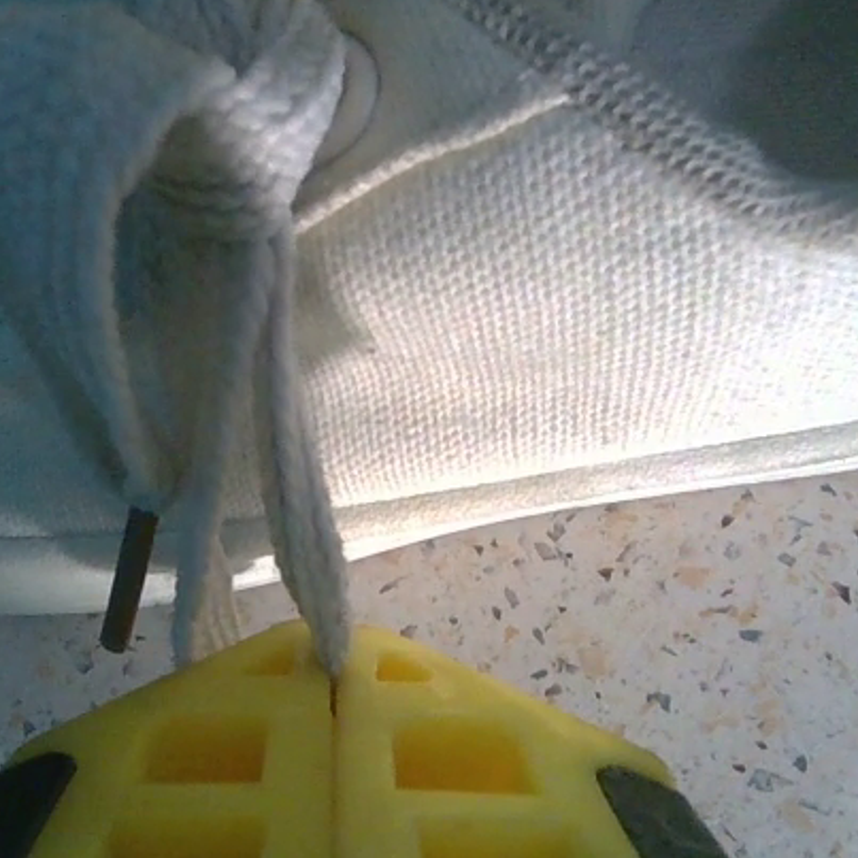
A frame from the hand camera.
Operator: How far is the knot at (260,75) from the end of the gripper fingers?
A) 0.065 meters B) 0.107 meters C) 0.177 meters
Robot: A
